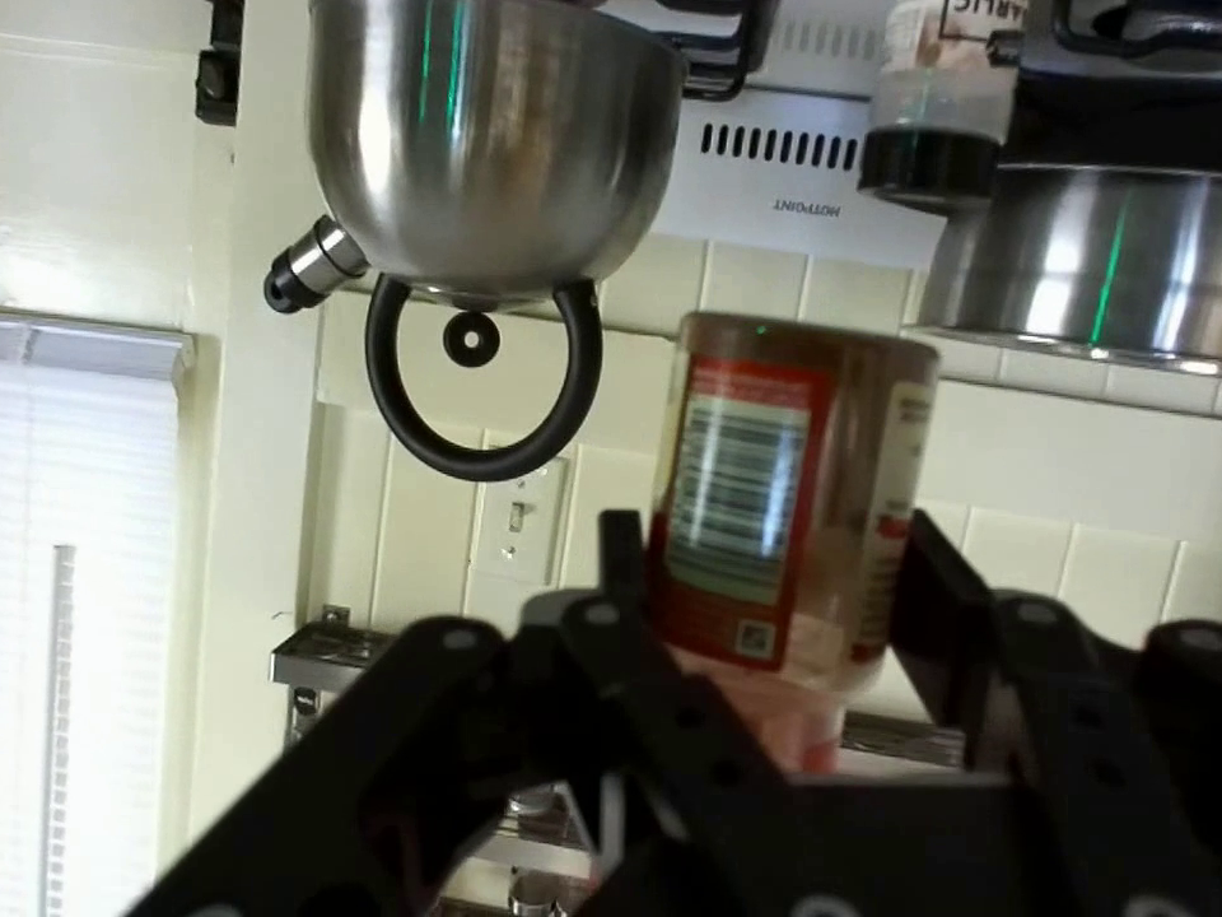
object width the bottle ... 0.04 meters
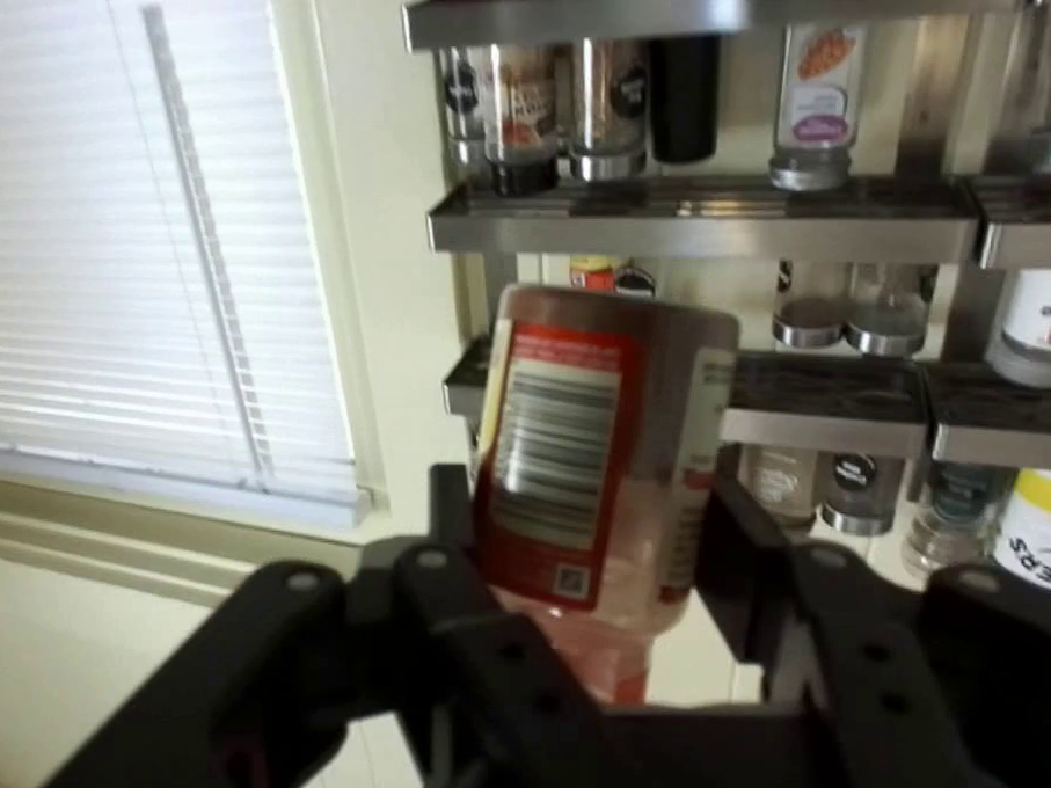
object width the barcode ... 0.02 meters
